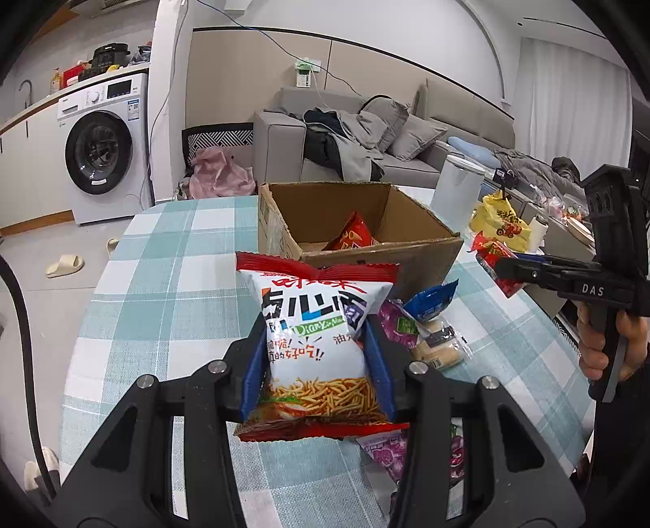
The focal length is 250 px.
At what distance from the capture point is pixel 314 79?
4.933 feet

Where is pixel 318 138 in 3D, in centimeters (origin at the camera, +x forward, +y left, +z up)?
(113.7, 0.0, 56.8)

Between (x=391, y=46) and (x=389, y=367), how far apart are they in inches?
91.61

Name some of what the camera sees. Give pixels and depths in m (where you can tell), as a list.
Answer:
- open box [410,247]: 0.221 m
- purple pack [395,325]: 0.201 m
- clear pack [438,344]
- bench [170,259]: 0.312 m
- white noodle bag [317,325]: 0.104 m
- blue pack [431,300]: 0.238 m

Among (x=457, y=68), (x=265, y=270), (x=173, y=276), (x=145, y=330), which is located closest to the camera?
(x=265, y=270)

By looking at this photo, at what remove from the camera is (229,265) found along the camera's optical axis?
0.32m

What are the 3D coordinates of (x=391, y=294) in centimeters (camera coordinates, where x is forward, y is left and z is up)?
(25.6, -7.8, -4.3)

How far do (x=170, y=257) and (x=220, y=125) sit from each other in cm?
158.1

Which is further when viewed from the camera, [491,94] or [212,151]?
[491,94]

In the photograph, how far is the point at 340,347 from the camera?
9.8 centimetres

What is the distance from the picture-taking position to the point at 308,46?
134.7 cm

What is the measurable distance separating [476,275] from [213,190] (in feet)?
4.74

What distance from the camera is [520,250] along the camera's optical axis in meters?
0.68

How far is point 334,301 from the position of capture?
0.11 meters

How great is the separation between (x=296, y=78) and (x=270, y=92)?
0.22 meters

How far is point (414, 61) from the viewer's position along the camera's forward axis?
1590 millimetres

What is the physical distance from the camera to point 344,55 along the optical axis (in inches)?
57.13

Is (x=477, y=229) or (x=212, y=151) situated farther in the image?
(x=212, y=151)
